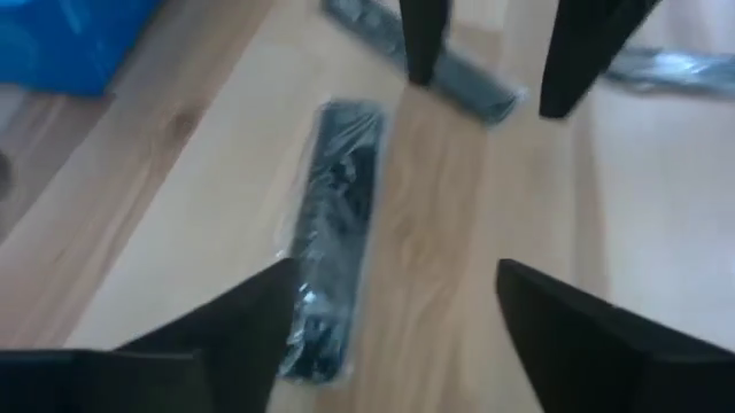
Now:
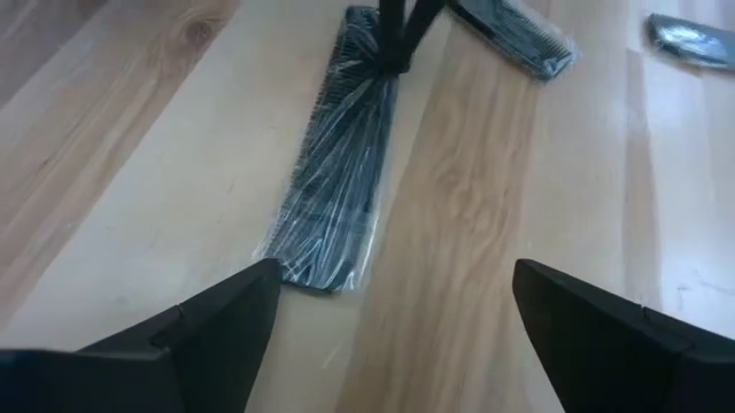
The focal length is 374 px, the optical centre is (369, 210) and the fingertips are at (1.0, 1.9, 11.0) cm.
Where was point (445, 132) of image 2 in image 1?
[399, 186]
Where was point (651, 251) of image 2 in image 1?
[601, 283]
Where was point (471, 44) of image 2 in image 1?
[421, 97]
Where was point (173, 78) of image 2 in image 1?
[163, 168]
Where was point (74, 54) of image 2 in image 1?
[79, 163]
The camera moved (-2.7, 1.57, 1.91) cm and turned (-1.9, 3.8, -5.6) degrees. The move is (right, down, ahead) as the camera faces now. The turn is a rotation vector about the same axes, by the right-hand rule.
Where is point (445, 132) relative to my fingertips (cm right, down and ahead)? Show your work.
Same point in image 1: (399, 186)
Lens distortion: small
Corrected for the turn = (399, 186) rotated by (1.9, -3.8, 5.6) degrees = (377, 175)
Parallax in x = 377 − 445 = -68 px
Pixels from centre = 377 − 369 = 8 px
Depth = (focal length × move right − pixels from centre × move ahead) / parallax = (374 × (-2.7) − 8 × 1.91) / (-68) = (-1009.8 − 15.28) / (-68) = -1025.08 / (-68) = 15.1 cm
Right of the camera = (x − centre x) × depth / focal length = (445 − 369) × 15.1 / 374 = 3.1 cm
Down from the camera = (y − centre y) × depth / focal length = (132 − 210) × 15.1 / 374 = -3.1 cm
Offset = (right, down, depth) − fingertips = (3.1, -3.1, 15.1) − (1.0, 1.9, 11.0) = (2.1, -5.0, 4.1) cm
Is that point where the fingertips would close? no
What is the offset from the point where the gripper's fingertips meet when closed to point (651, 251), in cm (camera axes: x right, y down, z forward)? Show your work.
Same point in image 1: (601, 283)
Lens distortion: small
Corrected for the turn = (601, 283) rotated by (1.9, -3.8, 5.6) degrees = (559, 288)
Parallax in x = 559 − 651 = -92 px
Pixels from centre = 559 − 369 = 190 px
Depth = (focal length × move right − pixels from centre × move ahead) / parallax = (374 × (-2.7) − 190 × 1.91) / (-92) = (-1009.8 − 362.9) / (-92) = -1372.7 / (-92) = 14.9 cm
Right of the camera ≈ 11.4 cm
Down from the camera ≈ 1.7 cm
Offset = (right, down, depth) − fingertips = (11.4, 1.7, 14.9) − (1.0, 1.9, 11.0) = (10.4, -0.2, 3.9) cm
Is that point where the fingertips would close? no
